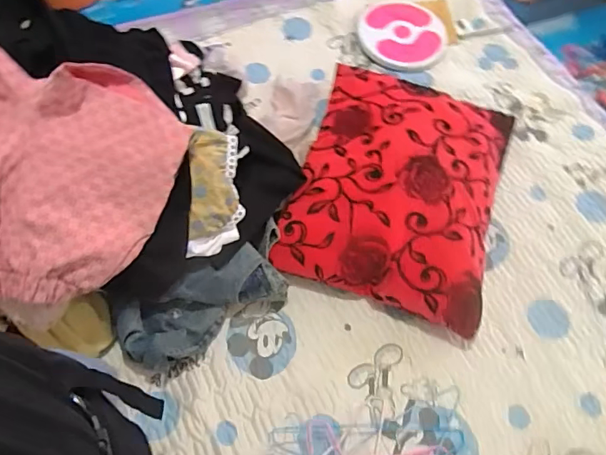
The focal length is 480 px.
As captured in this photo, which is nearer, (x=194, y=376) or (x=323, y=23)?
(x=194, y=376)

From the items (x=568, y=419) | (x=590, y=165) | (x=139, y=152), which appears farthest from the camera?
(x=590, y=165)

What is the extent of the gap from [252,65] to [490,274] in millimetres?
819

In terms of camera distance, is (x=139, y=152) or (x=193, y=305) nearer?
(x=139, y=152)

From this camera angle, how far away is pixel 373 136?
1070 mm

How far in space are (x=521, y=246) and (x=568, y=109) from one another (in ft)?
1.438

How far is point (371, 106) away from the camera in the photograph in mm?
1127

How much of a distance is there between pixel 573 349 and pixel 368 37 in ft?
3.056

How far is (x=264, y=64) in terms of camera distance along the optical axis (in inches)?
52.09

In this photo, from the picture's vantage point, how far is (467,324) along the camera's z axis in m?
0.989

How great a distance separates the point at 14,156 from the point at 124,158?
0.163 m

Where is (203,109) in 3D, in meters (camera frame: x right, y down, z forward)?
(-0.192, -0.226, 0.898)

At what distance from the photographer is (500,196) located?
120.6 cm

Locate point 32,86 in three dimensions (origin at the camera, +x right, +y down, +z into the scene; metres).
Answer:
(-0.430, -0.223, 0.716)

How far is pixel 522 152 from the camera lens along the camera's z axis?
4.123 feet

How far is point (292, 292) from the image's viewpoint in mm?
1042

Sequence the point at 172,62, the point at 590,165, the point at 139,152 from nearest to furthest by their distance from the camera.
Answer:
the point at 139,152 → the point at 172,62 → the point at 590,165

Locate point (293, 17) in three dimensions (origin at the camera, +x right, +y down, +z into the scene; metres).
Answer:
(-0.029, -0.607, 1.371)

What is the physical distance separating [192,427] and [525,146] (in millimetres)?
1041

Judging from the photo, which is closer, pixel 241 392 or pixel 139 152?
pixel 139 152

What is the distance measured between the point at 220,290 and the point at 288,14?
34.34 inches

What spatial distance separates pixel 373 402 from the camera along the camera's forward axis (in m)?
0.979

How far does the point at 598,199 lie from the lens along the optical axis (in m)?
1.230
